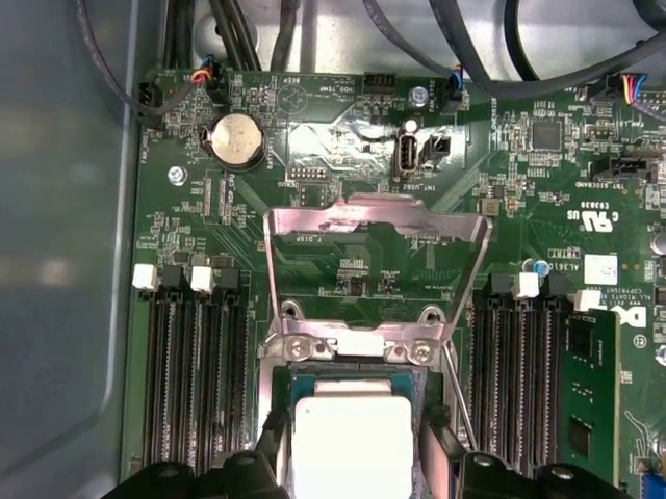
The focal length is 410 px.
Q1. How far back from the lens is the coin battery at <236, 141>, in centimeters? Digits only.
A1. 16.0

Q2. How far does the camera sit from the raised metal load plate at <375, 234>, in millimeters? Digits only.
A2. 164

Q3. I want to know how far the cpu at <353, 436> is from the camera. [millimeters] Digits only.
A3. 147

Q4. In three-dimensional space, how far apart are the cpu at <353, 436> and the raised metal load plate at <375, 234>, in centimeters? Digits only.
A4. 7.6

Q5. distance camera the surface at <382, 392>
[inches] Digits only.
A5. 6.0

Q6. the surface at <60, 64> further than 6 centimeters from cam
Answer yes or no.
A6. yes

